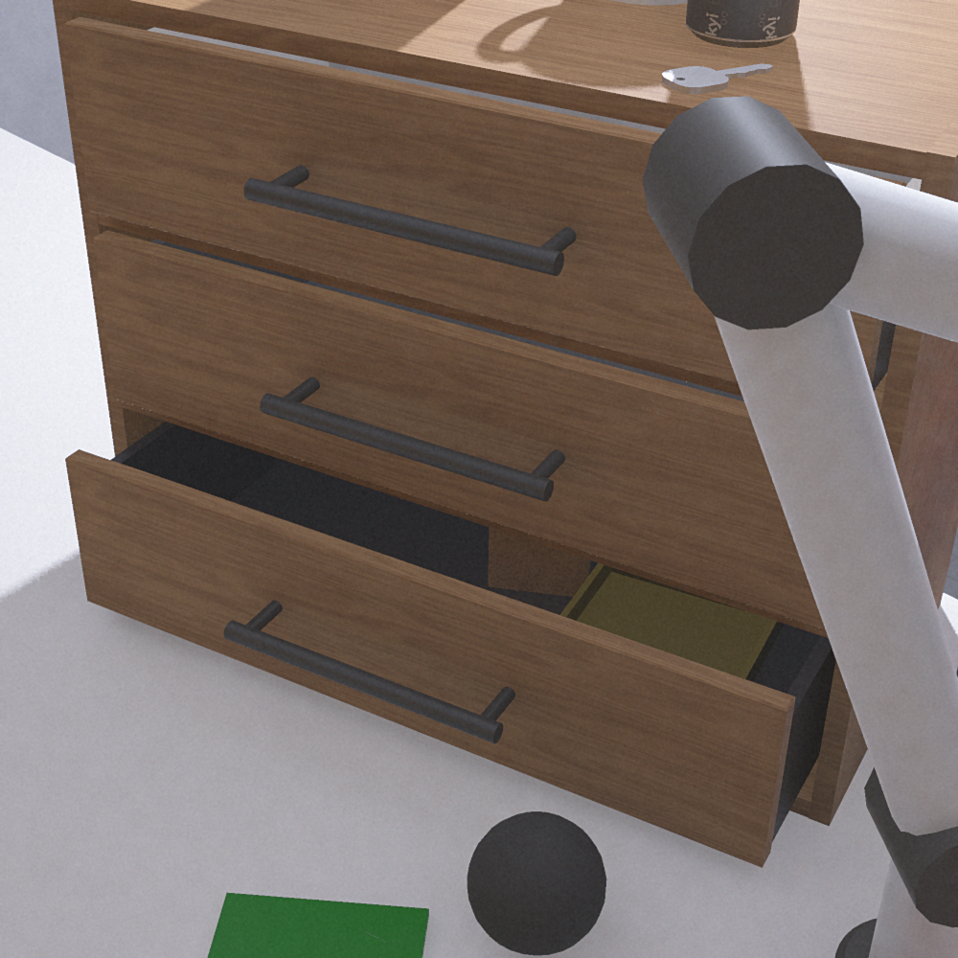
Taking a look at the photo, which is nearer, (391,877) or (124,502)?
(391,877)

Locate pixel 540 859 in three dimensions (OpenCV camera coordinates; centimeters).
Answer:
(2.8, 17.5, 71.3)

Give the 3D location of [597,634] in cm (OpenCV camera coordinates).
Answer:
(5.8, 7.7, 76.5)

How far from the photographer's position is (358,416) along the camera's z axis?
83.0 cm

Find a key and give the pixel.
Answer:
[708, 78]

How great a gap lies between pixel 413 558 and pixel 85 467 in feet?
0.714

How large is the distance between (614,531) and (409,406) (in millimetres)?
126

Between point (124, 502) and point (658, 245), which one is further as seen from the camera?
point (124, 502)

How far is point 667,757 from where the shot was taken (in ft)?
2.536

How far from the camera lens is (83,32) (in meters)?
0.796

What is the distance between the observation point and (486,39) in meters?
0.739

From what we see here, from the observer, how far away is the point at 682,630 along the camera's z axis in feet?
3.048

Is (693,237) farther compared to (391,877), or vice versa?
(391,877)

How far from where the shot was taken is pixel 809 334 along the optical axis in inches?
19.05

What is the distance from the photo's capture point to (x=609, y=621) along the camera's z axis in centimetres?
93.6

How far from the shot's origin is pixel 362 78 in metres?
0.732

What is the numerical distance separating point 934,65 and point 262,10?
327 mm

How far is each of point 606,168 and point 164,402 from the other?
337 mm
